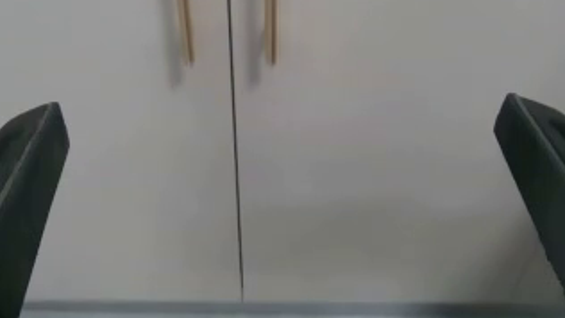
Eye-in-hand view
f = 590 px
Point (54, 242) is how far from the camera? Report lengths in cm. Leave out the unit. 81.1
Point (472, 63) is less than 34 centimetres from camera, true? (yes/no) No
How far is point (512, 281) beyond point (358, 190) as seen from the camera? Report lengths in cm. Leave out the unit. 15.9
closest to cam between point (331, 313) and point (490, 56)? point (490, 56)
